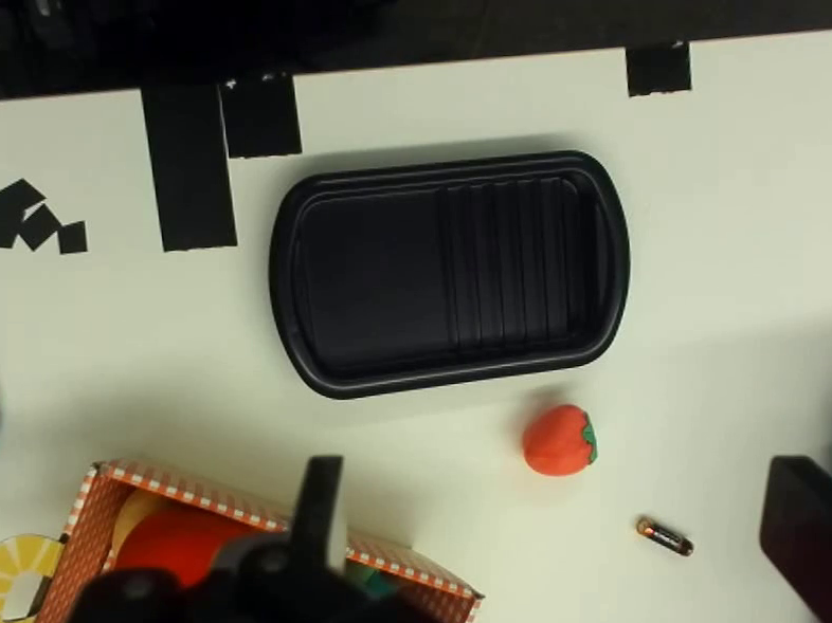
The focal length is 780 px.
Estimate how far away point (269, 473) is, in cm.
58.0
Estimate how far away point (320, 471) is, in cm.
14.5
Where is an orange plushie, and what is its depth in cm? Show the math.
Location: (557, 440)
Endpoints: (521, 445), (595, 436)
Span in the image = √((595 - 521)² + (445 - 436)²) = 75 px
Actual span ≈ 5.5 cm
Depth = focal length × actual span / span in the image = 780 × 5.5 / 75 = 57.2 cm
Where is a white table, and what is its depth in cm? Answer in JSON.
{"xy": [778, 264], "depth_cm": 60.4}
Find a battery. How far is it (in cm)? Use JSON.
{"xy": [665, 536], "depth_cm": 63.8}
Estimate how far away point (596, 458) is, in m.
0.616
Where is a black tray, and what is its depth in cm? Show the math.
Location: (375, 281)
Endpoints: (270, 294), (627, 250)
Span in the image = √((627 - 270)² + (294 - 250)²) = 360 px
Actual span ≈ 25.4 cm
Depth = focal length × actual span / span in the image = 780 × 25.4 / 360 = 55.0 cm
